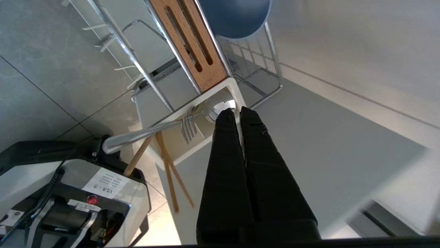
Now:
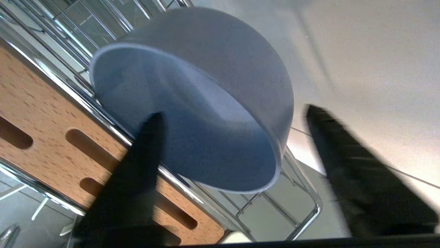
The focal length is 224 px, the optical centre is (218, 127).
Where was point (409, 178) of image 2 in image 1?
[339, 89]
